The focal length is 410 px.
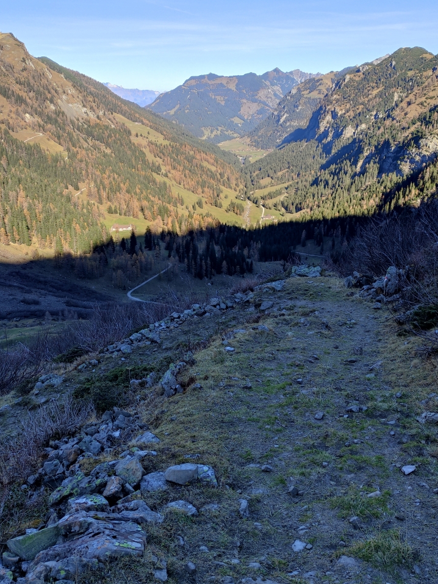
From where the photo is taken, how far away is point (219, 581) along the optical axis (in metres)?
4.97

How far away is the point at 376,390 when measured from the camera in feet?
35.2

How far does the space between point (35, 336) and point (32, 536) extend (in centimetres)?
5165

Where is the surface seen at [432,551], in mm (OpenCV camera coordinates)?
(2851, 3472, 5306)

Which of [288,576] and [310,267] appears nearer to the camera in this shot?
[288,576]

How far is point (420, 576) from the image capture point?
494 cm

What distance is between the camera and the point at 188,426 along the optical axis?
30.8 ft

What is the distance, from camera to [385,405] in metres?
9.76

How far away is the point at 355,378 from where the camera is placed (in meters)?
11.8

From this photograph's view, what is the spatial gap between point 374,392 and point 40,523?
320 inches

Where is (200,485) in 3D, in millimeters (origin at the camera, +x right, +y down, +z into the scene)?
(-309, 3310, 6921)

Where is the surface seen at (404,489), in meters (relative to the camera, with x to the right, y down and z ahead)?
(3.10, 3.31, 6.67)

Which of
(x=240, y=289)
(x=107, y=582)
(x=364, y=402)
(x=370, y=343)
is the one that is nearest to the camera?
(x=107, y=582)

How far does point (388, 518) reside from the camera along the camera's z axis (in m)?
6.04

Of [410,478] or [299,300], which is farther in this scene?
[299,300]

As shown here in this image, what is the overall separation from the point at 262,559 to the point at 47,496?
4465 millimetres

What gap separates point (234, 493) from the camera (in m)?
6.87

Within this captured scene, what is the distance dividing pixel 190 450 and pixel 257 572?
325 centimetres

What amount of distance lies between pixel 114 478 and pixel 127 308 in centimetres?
4050

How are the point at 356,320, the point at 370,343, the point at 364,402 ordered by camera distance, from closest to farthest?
1. the point at 364,402
2. the point at 370,343
3. the point at 356,320

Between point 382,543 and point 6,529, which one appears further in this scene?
point 6,529

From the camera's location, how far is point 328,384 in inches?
452

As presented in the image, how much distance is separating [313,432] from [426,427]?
7.73 ft
